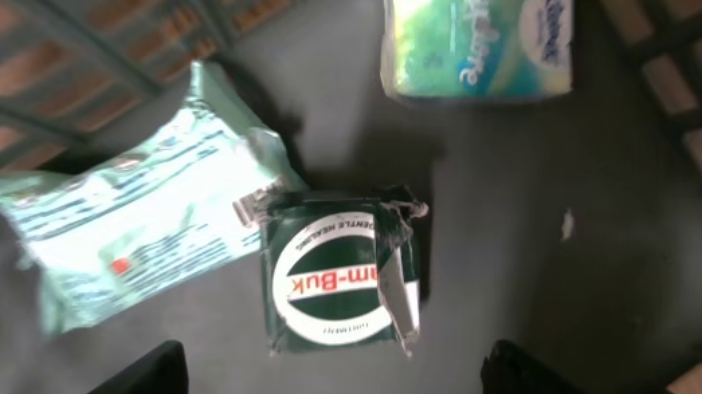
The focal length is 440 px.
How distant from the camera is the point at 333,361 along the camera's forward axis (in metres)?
0.196

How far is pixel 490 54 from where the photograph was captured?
0.542 feet

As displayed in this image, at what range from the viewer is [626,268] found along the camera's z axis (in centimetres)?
20.7

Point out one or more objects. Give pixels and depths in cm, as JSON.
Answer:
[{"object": "pale green wipes pack", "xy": [128, 220], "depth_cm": 15.2}, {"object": "tissue pack", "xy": [478, 31], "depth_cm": 16.4}, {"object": "dark green box", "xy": [341, 274], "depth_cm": 15.1}]

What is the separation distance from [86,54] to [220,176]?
56 millimetres

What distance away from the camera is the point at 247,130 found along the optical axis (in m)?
0.162

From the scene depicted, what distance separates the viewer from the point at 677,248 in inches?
8.10

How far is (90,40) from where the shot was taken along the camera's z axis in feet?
0.394

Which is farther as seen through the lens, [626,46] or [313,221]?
[626,46]

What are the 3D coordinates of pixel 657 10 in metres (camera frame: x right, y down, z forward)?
(0.113, -0.069, 0.168)

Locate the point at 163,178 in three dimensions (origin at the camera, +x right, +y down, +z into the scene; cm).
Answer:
(-6.7, -0.6, 15.2)

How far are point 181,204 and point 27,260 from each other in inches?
3.51

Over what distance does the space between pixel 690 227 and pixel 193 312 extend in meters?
0.229

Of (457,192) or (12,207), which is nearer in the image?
(12,207)

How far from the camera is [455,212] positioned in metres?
0.200

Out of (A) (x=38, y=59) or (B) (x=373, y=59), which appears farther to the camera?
(B) (x=373, y=59)

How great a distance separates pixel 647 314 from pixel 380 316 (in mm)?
140

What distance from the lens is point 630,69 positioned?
0.629ft
